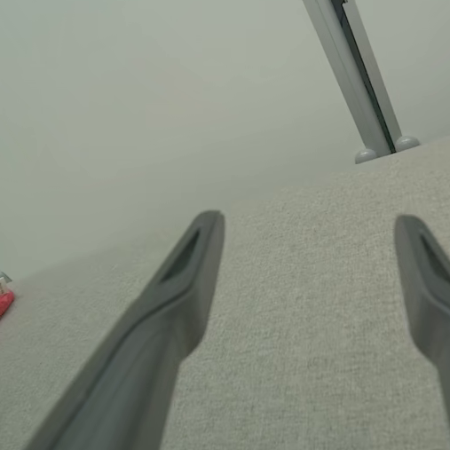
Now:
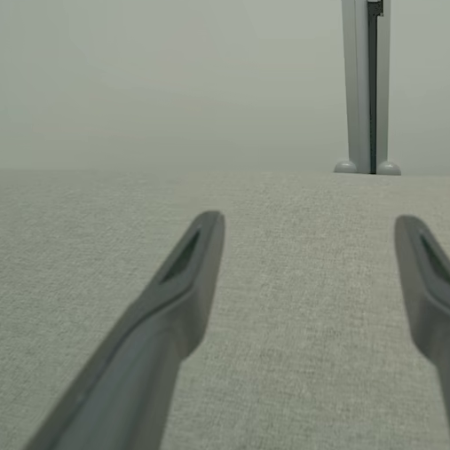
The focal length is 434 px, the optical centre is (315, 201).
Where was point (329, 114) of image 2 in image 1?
[329, 112]
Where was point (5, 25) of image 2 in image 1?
[20, 136]
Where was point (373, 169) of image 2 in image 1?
[392, 148]
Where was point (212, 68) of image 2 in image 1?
[208, 109]
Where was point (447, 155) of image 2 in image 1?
out of view
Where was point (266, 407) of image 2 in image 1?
[323, 413]
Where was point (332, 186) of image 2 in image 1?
[345, 182]
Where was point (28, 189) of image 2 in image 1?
[79, 276]
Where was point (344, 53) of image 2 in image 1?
[323, 50]
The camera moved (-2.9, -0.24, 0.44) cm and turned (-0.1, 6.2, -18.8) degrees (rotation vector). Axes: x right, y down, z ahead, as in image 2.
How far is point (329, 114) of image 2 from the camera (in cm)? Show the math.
Same point in image 1: (329, 112)
Lens distortion: small
Without the rotation = (329, 112) rotated by (0.1, -6.2, 18.8) degrees = (311, 113)
Shift in x = 311 - 329 = -18 px
Pixels from centre = 311 - 315 = -4 px
Depth = (focal length · move right - pixels from centre · move ahead) / shift = (434 · (-2.9) - (-4) · 0.44) / (-18) = (-1258.6 - (-1.76)) / (-18) = -1256.84 / (-18) = 69.8 cm
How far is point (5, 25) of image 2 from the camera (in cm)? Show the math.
Same point in image 1: (20, 136)
Lens distortion: too large to triangulate
Depth by eye ≈ 74.4 cm
